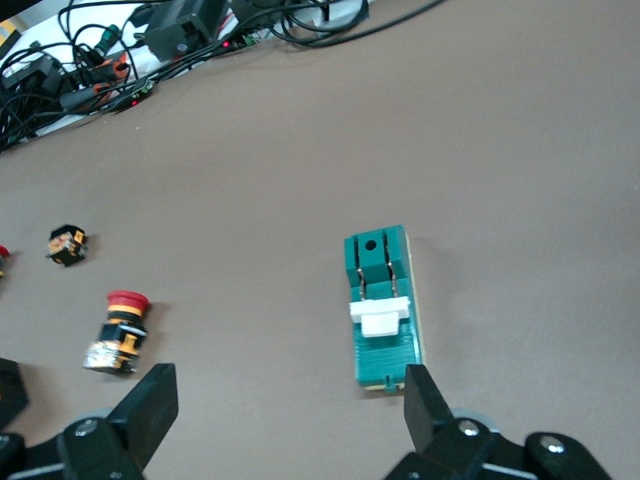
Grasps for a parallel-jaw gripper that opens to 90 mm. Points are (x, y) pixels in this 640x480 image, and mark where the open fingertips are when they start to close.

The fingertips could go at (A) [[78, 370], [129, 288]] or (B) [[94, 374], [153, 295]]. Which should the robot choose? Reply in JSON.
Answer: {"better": "B", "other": "slips"}

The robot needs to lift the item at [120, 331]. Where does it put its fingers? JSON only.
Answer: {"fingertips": [[104, 382], [147, 293]]}

